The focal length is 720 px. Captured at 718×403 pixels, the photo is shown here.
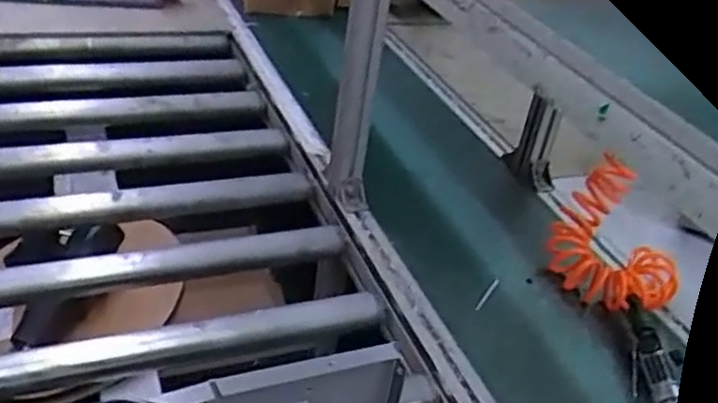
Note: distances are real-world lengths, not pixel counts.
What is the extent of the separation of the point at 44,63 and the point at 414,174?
75.6 centimetres

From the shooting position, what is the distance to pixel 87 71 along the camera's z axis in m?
1.389

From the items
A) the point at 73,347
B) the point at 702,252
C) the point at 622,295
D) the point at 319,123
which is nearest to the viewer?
the point at 73,347

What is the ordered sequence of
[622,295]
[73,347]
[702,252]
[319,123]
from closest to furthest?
[73,347]
[622,295]
[702,252]
[319,123]

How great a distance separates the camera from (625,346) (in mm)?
898

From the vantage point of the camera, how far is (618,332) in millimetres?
919

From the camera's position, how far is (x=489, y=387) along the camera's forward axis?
32.34 inches

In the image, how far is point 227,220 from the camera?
1196 mm

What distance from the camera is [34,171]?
3.889ft

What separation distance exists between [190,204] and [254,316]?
0.994 ft

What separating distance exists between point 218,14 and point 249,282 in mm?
595

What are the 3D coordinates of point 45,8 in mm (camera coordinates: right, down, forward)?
(-686, -422, 1579)

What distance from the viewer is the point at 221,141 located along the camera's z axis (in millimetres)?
1250

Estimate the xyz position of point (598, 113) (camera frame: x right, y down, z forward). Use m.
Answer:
(0.191, -0.070, 0.575)

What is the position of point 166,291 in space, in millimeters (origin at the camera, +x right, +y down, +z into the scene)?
(-274, 129, 1025)

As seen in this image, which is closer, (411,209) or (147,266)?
(147,266)

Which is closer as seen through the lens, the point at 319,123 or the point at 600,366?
the point at 600,366

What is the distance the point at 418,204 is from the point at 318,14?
2.331ft

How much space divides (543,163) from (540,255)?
0.213 meters

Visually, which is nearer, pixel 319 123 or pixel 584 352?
pixel 584 352

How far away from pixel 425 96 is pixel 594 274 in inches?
20.61

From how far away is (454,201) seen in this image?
1.128 meters

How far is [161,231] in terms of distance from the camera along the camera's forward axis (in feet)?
4.008
